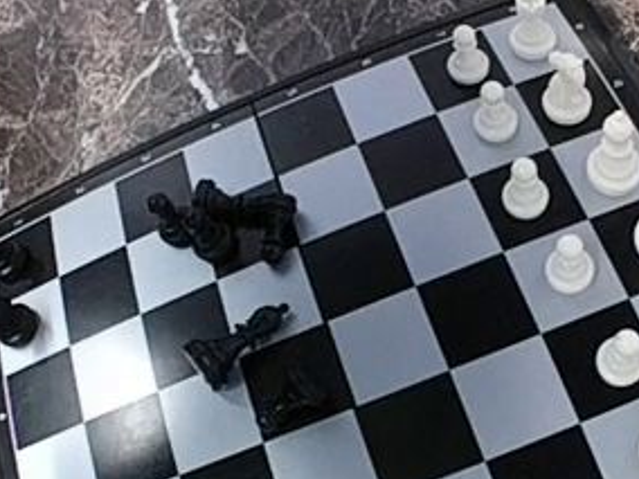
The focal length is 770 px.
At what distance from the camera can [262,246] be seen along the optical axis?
0.270 meters

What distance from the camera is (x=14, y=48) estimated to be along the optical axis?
1.306ft

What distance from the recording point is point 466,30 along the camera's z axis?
10.65 inches

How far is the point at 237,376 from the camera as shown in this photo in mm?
257

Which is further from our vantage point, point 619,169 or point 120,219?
point 120,219

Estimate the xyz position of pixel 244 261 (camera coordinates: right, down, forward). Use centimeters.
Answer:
(-2.7, 0.8, 27.7)

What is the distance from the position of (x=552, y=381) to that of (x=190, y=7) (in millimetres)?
253

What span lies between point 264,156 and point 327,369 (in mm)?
91

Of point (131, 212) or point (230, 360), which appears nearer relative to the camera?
point (230, 360)

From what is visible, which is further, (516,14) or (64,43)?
(64,43)

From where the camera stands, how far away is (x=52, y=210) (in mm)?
314

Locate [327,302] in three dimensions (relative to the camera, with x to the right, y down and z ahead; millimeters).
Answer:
(3, 21, 261)

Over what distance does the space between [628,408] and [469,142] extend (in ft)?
0.363

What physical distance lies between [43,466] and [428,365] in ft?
0.473

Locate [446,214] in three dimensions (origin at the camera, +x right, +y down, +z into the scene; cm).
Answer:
(4.4, -0.9, 26.4)

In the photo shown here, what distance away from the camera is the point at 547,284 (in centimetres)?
24.3

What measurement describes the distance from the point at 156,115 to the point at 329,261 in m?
0.126

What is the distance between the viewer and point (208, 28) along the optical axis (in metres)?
0.360

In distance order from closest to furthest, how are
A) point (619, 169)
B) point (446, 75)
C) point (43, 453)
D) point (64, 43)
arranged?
point (619, 169)
point (43, 453)
point (446, 75)
point (64, 43)

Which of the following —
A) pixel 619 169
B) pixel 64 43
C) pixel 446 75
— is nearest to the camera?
pixel 619 169

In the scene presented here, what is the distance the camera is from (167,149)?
311mm

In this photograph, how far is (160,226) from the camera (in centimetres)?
28.4

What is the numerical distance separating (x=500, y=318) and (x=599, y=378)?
0.038m
